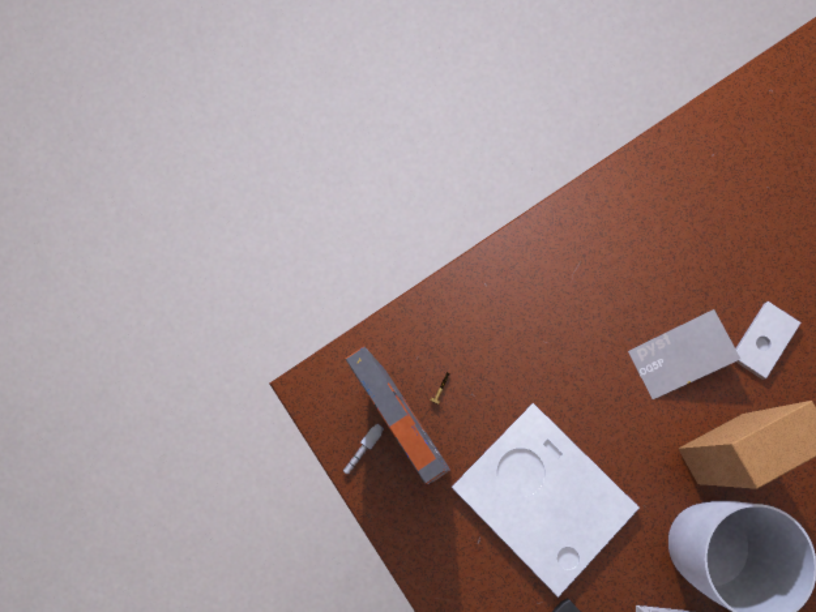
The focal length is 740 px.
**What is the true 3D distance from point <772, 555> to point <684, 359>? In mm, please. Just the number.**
180

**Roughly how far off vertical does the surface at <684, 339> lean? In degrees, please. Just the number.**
66

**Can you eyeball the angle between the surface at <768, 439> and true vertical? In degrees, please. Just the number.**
90

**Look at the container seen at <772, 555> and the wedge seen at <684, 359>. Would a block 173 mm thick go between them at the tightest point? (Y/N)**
N.

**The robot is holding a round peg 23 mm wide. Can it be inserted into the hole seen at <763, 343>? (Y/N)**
N.

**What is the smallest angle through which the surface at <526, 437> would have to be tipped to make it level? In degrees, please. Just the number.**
0

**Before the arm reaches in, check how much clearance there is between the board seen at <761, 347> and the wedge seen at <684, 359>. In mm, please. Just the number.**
5

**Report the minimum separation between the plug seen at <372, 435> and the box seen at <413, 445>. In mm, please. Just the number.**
13

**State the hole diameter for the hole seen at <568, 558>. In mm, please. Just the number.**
20

